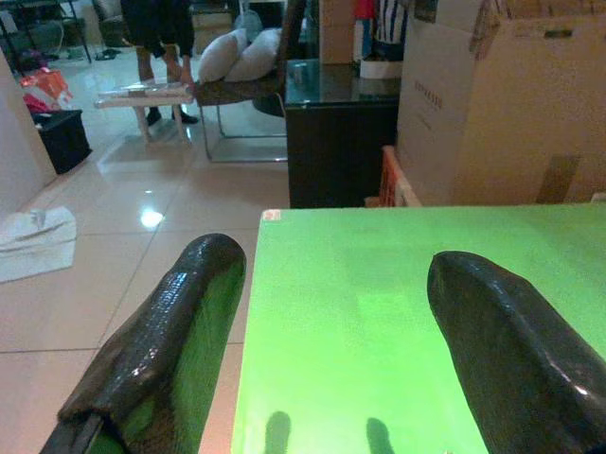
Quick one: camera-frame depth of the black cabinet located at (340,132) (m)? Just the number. 0.897
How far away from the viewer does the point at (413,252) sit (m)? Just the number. 0.445
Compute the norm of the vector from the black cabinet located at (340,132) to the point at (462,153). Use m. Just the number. 0.398
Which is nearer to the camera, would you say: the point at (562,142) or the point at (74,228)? point at (562,142)
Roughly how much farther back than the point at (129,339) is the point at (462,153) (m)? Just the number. 0.480
